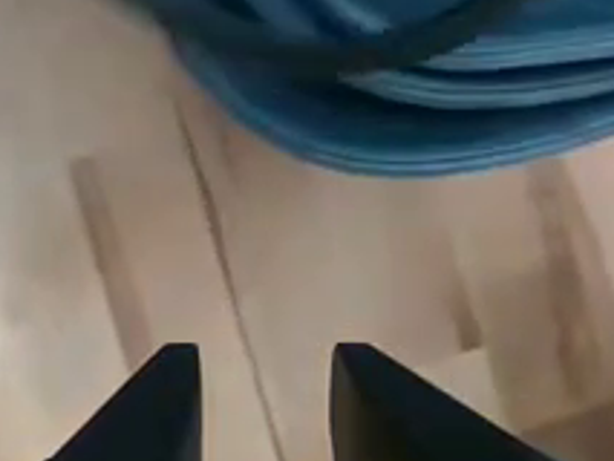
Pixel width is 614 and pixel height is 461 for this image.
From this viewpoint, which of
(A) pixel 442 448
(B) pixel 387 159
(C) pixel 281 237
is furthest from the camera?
(C) pixel 281 237

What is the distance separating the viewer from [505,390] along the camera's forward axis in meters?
0.374

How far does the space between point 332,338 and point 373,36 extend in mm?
147

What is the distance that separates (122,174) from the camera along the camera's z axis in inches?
13.43

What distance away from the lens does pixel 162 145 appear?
34.3 centimetres

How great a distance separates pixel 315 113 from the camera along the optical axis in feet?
0.793

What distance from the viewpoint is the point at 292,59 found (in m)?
0.244

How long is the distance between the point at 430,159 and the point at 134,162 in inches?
5.47

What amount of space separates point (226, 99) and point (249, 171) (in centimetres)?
10.7

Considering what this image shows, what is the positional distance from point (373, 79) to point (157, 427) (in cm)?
17.3

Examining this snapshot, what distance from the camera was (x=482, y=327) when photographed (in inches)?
14.62

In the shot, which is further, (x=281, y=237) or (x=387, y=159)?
(x=281, y=237)

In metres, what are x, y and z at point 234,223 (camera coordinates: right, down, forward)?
(-0.028, -0.003, 0.350)

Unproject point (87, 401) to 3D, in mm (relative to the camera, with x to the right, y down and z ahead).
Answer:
(-82, 64, 343)

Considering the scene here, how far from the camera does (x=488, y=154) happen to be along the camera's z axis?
0.246 metres

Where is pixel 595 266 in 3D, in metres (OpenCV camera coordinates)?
(0.110, 0.014, 0.379)

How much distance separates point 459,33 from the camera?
24.2cm

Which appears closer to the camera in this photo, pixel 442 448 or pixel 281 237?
pixel 442 448

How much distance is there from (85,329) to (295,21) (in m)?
0.150

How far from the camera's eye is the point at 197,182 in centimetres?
34.7

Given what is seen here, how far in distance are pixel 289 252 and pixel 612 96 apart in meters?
0.138

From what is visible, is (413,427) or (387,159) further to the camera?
(387,159)

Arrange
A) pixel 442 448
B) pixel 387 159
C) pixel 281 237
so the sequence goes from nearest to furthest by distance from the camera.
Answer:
pixel 442 448 → pixel 387 159 → pixel 281 237
